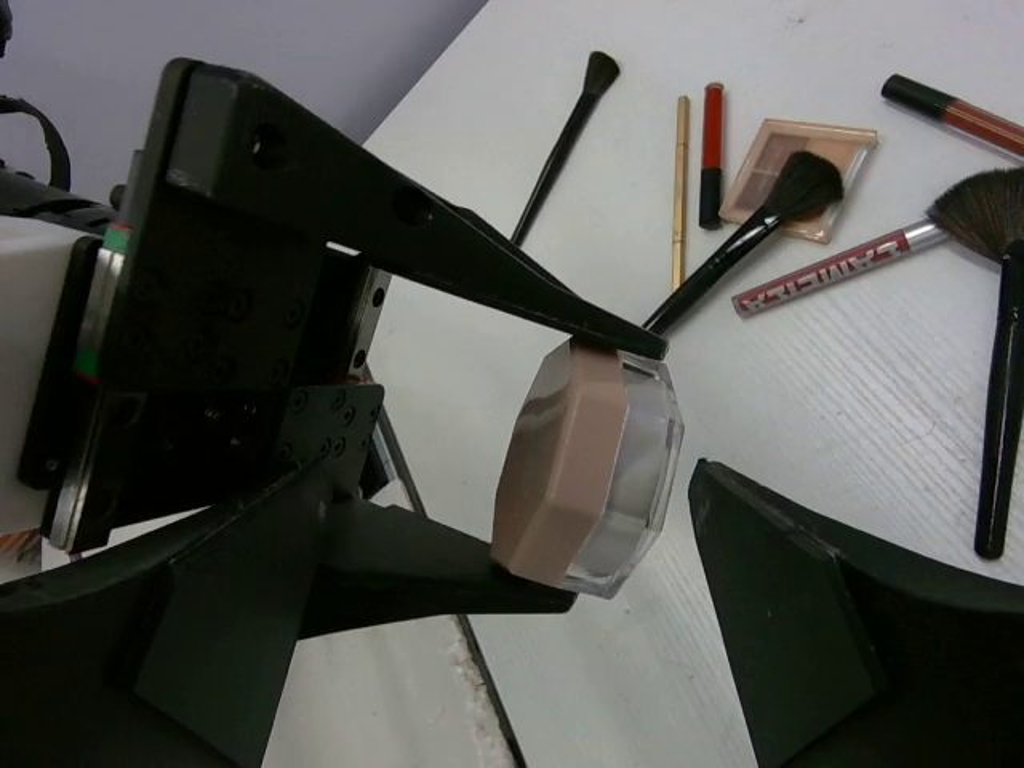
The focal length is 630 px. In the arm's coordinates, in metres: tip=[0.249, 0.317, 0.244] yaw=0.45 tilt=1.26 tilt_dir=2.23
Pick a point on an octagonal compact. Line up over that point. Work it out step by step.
Octagonal compact: at (584, 468)
Where the gripper would land: (529, 476)
Offset right in the image ≈ 0.018 m
Offset up in the image ≈ -0.001 m
Image right, in the arm's axes = (cos(yaw), sin(yaw)) = (cos(0.45), sin(0.45)) = (0.900, 0.435)
Image up, in the arm's axes = (-sin(yaw), cos(yaw)) = (-0.435, 0.900)
Move = offset right × image right + offset up × image up = 0.018 × (0.900, 0.435) + (-0.001) × (-0.435, 0.900) = (0.017, 0.007) m
Target = tip + move = (0.249, 0.317) + (0.017, 0.007) = (0.266, 0.324) m
Distance to move = √(0.017² + 0.007²) = 0.018 m
Lined up to begin with (within 0.02 m)? 0.018 < 0.02, so yes
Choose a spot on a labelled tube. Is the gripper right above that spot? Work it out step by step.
Labelled tube: at (832, 269)
Where the gripper would land: (529, 476)
Offset right in the image ≈ 0.060 m
Offset up in the image ≈ 0.142 m
Image right, in the arm's axes = (cos(yaw), sin(yaw)) = (cos(0.45), sin(0.45)) = (0.900, 0.435)
Image up, in the arm's axes = (-sin(yaw), cos(yaw)) = (-0.435, 0.900)
Move = offset right × image right + offset up × image up = 0.060 × (0.900, 0.435) + 0.142 × (-0.435, 0.900) = (-0.008, 0.154) m
Target = tip + move = (0.249, 0.317) + (-0.008, 0.154) = (0.241, 0.471) m
Distance to move = √((-0.008)² + 0.154²) = 0.154 m
Lined up (within 0.02 m)? 0.154 ≥ 0.02, so no
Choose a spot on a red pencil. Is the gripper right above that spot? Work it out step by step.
Red pencil: at (712, 152)
Where the gripper would land: (529, 476)
Offset right in the image ≈ 0.007 m
Offset up in the image ≈ 0.243 m
Image right, in the arm's axes = (cos(yaw), sin(yaw)) = (cos(0.45), sin(0.45)) = (0.900, 0.435)
Image up, in the arm's axes = (-sin(yaw), cos(yaw)) = (-0.435, 0.900)
Move = offset right × image right + offset up × image up = 0.007 × (0.900, 0.435) + 0.243 × (-0.435, 0.900) = (-0.099, 0.222) m
Target = tip + move = (0.249, 0.317) + (-0.099, 0.222) = (0.150, 0.539) m
Distance to move = √((-0.099)² + 0.222²) = 0.243 m
Lined up (within 0.02 m)? 0.243 ≥ 0.02, so no
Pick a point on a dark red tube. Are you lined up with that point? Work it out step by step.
Dark red tube: at (960, 117)
Where the gripper would land: (529, 476)
Offset right in the image ≈ 0.132 m
Offset up in the image ≈ 0.207 m
Image right, in the arm's axes = (cos(yaw), sin(yaw)) = (cos(0.45), sin(0.45)) = (0.900, 0.435)
Image up, in the arm's axes = (-sin(yaw), cos(yaw)) = (-0.435, 0.900)
Move = offset right × image right + offset up × image up = 0.132 × (0.900, 0.435) + 0.207 × (-0.435, 0.900) = (0.029, 0.244) m
Target = tip + move = (0.249, 0.317) + (0.029, 0.244) = (0.278, 0.561) m
Distance to move = √(0.029² + 0.244²) = 0.246 m
Lined up (within 0.02 m)? 0.246 ≥ 0.02, so no
